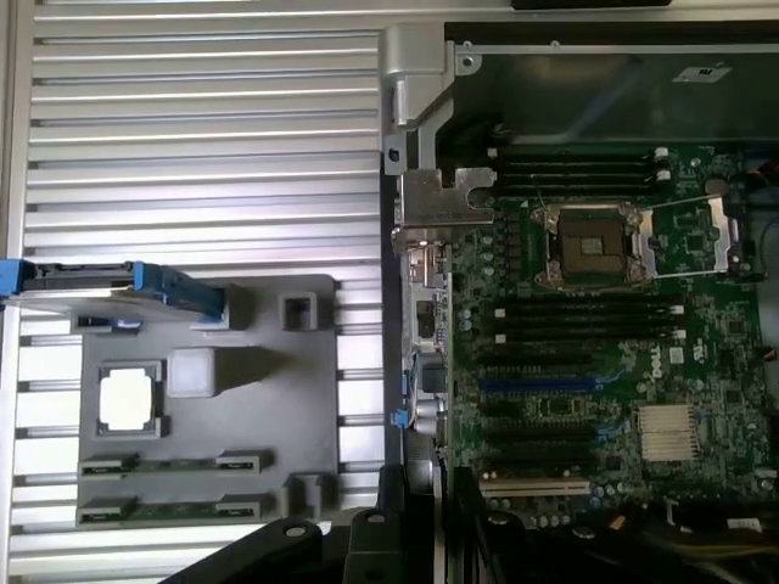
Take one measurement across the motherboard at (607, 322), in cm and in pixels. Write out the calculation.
Physical span ~ 30.5 cm
Edge pixels: (604, 147), (611, 507)
Span in the image = sqrt((611 - 604)**2 + (507 - 147)**2) = 360 px
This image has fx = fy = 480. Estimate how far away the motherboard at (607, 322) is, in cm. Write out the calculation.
Depth = focal length * physical span / span in the image = 480 * 30.5 / 360 = 40.7 cm
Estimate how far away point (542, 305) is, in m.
0.40
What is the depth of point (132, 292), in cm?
27.1
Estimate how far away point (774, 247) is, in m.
0.42
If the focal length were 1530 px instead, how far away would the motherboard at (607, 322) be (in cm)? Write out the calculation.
Depth = focal length * physical span / span in the image = 1530 * 30.5 / 360 = 129.6 cm
